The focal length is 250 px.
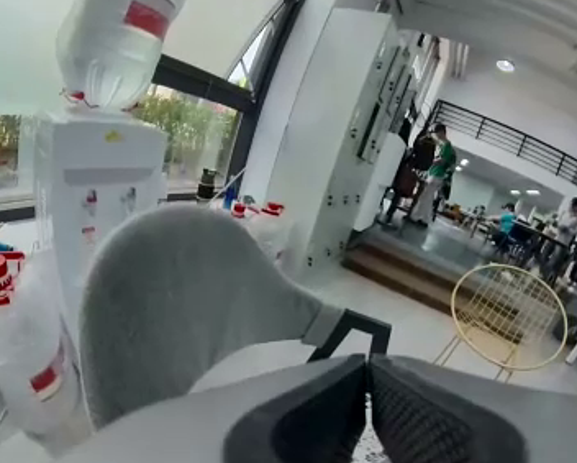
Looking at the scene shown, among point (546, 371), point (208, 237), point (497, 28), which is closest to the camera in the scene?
point (208, 237)

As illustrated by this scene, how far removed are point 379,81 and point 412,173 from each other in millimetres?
1638

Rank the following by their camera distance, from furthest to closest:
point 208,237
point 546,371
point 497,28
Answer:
point 497,28, point 546,371, point 208,237

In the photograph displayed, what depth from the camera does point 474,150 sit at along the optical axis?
14.080ft

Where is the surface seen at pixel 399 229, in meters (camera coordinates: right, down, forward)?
(1.461, -0.037, 3.082)

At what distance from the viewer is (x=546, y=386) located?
98.4 centimetres

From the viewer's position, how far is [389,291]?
1926mm

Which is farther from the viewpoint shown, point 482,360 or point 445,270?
point 445,270

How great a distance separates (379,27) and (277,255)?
1.543 meters

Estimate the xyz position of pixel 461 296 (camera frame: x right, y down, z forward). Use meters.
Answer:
(1.558, 0.620, 1.860)

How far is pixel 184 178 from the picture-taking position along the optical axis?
170.3cm

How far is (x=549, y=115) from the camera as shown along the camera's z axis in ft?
10.212

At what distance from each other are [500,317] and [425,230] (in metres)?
1.931

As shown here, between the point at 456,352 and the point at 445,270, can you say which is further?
the point at 445,270

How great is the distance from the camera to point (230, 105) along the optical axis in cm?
155.5

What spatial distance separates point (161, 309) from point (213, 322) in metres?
0.111

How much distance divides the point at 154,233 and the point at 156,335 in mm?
119

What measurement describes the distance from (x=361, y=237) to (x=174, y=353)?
2325mm

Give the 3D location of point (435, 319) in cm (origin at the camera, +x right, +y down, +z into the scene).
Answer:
(111.8, 71.4, 164.6)

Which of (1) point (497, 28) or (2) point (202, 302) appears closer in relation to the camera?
(2) point (202, 302)

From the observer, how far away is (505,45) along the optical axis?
144.0cm

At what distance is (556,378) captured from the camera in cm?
103.0

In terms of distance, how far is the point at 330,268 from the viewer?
82.73 inches
